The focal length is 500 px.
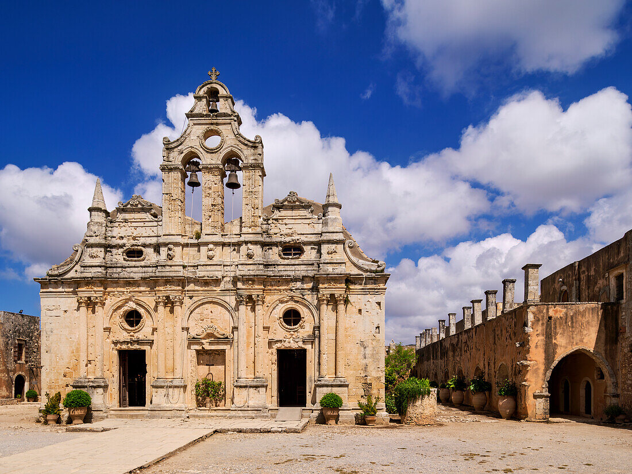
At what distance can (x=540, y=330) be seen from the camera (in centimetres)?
1959

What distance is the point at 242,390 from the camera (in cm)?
1984

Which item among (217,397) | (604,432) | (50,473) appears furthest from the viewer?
(217,397)

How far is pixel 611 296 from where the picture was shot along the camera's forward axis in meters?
21.0

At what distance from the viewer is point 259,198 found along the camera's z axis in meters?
21.5

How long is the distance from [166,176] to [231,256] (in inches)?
179

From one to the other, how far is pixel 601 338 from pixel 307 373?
37.9ft

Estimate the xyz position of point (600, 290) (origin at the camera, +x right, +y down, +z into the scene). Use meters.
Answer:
(12.53, 2.35, 22.08)

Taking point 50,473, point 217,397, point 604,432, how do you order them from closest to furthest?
point 50,473 < point 604,432 < point 217,397

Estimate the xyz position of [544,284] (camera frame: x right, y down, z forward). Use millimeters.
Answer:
(13814, 2850, 30344)

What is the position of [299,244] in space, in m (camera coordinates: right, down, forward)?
(-0.71, 0.31, 21.16)

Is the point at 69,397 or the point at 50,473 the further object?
the point at 69,397

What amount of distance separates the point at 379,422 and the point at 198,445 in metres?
7.48

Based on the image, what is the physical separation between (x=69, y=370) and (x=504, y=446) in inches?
664

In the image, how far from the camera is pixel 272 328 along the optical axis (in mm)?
20641

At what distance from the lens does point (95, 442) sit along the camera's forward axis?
14461 mm

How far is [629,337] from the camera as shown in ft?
61.1

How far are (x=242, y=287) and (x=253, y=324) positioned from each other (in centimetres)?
160

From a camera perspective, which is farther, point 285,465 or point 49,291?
point 49,291

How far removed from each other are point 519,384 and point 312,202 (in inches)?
472

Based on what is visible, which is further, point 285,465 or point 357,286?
point 357,286

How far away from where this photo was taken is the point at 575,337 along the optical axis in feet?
64.0

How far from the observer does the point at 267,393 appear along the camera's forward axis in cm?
2011
